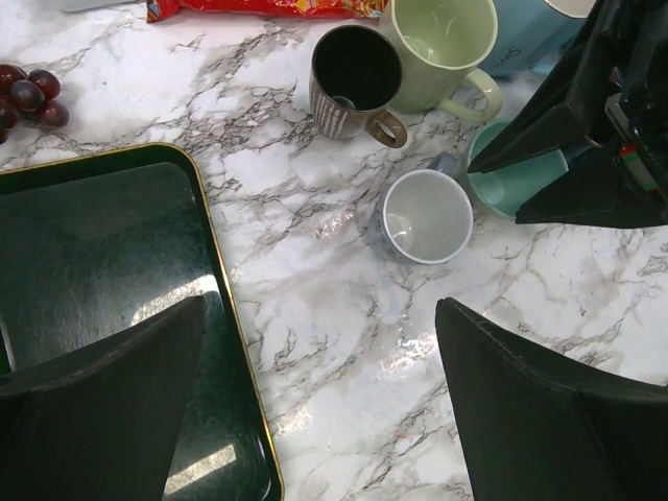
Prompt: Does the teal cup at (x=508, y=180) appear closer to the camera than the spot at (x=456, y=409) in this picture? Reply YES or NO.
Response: NO

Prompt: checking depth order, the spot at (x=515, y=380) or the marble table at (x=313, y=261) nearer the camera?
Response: Should be the spot at (x=515, y=380).

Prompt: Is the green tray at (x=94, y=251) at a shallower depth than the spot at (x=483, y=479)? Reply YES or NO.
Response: NO

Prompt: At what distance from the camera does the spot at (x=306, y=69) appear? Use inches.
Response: Maybe 14.8 in.

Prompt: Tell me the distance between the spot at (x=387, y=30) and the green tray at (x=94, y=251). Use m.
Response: Somewhere around 0.287 m.

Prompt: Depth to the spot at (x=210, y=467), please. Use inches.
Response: The spot at (x=210, y=467) sits about 12.8 in away.

